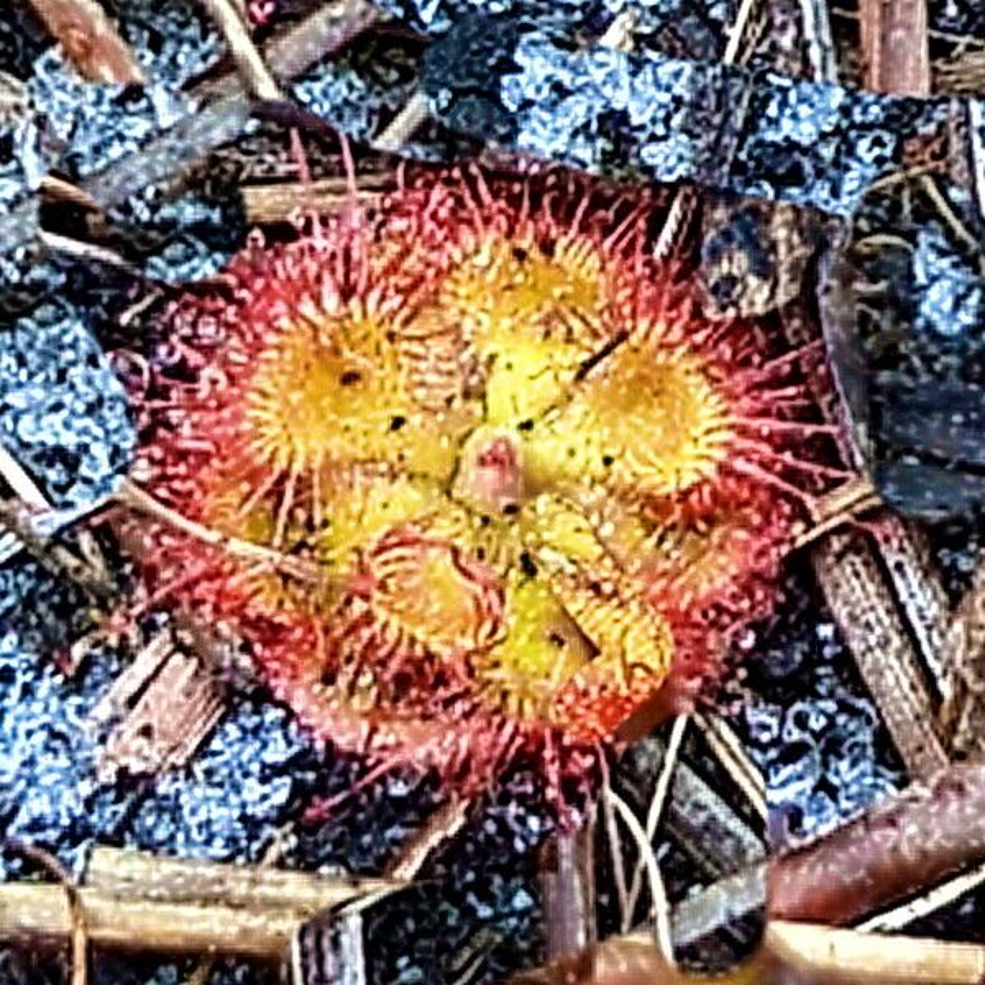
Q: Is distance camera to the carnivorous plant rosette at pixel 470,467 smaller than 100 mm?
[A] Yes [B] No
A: [B] No
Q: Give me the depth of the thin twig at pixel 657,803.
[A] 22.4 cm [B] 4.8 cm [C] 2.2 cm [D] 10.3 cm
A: [A] 22.4 cm
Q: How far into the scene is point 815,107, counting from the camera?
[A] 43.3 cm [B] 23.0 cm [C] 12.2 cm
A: [B] 23.0 cm
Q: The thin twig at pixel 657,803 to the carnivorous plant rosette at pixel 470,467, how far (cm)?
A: 1.6 cm.
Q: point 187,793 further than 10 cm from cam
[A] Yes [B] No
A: [A] Yes
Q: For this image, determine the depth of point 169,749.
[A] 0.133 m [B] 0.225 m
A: [B] 0.225 m
